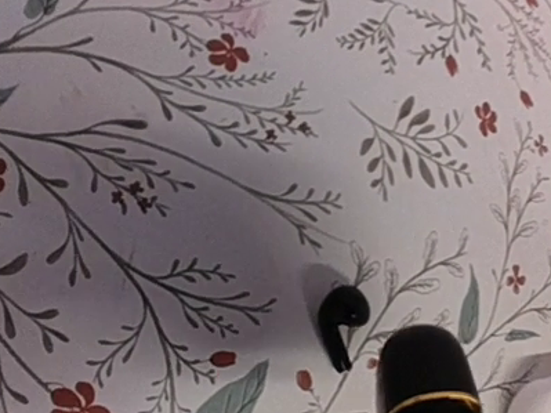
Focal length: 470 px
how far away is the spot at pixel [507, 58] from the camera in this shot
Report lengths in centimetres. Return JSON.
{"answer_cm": 22.0}
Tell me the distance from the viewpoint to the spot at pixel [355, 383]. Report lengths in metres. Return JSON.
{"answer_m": 0.165}
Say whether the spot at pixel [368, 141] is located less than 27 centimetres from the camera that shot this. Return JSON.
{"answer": true}
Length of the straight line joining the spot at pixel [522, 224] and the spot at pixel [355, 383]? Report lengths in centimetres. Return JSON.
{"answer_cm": 11.8}
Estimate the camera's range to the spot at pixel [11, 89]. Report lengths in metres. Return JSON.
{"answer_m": 0.128}
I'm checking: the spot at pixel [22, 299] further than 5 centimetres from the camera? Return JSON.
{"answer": true}
